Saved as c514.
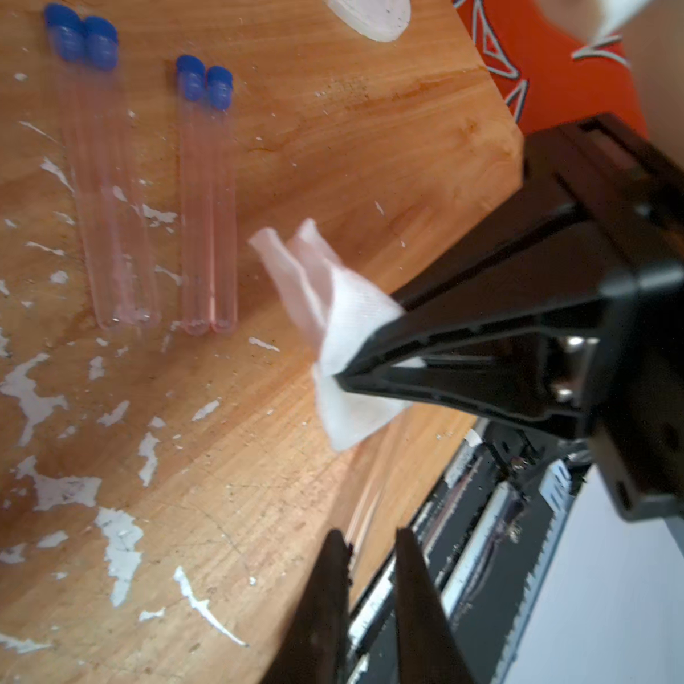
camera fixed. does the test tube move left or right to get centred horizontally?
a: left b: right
b
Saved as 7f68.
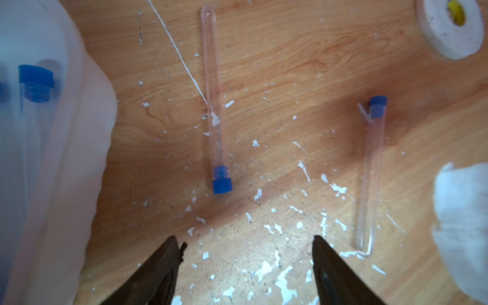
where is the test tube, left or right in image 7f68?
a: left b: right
b
